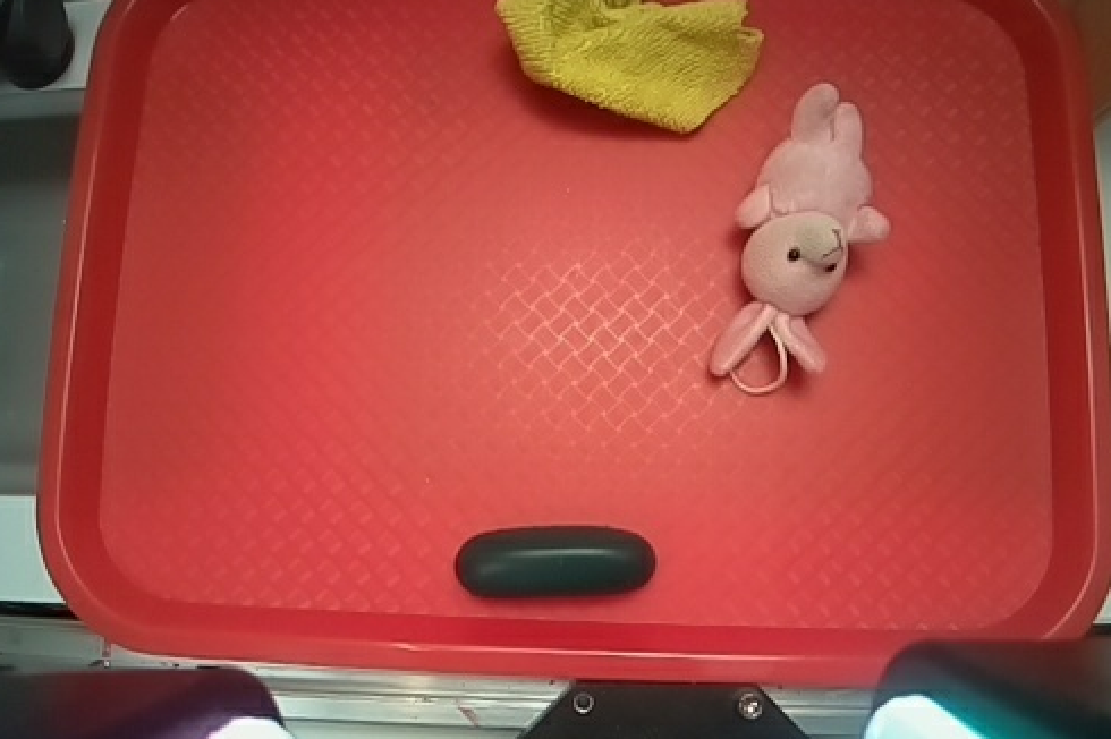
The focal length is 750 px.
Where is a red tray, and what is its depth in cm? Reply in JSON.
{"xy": [318, 345], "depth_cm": 30.5}
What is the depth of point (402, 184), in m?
0.312
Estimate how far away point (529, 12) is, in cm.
28.9
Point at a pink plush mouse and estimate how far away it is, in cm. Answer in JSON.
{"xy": [796, 232], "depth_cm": 28.4}
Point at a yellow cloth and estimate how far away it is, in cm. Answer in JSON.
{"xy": [622, 39], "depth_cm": 29.4}
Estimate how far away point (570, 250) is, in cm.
30.8
